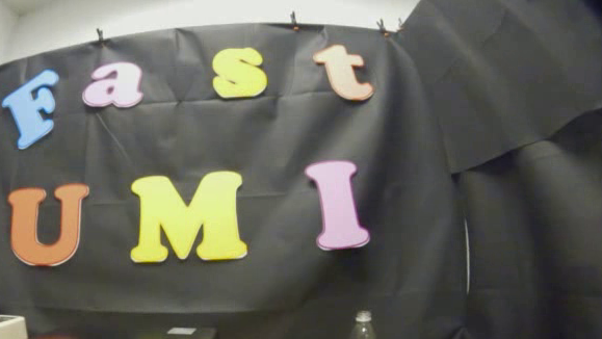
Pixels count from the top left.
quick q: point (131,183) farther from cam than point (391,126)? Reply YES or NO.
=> NO
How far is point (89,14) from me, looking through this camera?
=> approx. 1559 millimetres
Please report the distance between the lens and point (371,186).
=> approx. 1087 millimetres
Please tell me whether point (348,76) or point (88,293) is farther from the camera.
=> point (348,76)
